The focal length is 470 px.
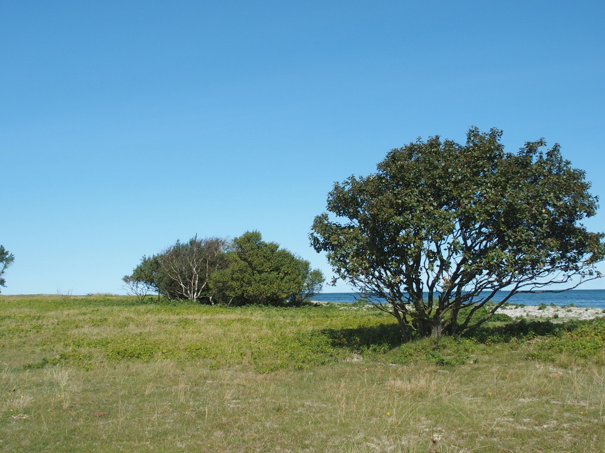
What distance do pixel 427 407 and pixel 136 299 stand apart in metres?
66.6

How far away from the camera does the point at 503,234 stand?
17.2 m

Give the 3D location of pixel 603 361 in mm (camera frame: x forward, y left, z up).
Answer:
(14412, -9024, -4084)

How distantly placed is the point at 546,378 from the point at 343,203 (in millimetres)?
9574

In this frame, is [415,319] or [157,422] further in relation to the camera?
[415,319]

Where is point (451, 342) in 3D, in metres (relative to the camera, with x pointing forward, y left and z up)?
(17.95, -5.64, -4.41)

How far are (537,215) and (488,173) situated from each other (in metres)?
2.25

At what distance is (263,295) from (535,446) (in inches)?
1717

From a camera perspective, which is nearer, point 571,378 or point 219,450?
point 219,450

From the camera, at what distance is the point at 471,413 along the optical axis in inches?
403

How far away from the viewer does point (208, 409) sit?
1096cm

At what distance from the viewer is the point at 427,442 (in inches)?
341

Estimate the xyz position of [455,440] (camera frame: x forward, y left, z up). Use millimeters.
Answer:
(8728, -2816, -3959)

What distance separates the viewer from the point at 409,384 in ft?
41.6

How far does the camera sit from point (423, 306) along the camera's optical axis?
18482mm

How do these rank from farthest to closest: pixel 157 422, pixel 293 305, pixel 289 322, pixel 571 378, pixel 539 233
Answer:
pixel 293 305, pixel 289 322, pixel 539 233, pixel 571 378, pixel 157 422

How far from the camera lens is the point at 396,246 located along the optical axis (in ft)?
60.6

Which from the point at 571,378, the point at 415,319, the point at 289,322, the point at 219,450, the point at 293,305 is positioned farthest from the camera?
the point at 293,305

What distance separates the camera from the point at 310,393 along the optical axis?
1267 cm

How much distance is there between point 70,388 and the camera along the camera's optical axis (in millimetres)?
12718

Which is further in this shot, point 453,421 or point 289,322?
point 289,322

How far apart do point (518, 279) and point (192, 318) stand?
23.2m

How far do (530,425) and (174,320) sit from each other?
26.4 m
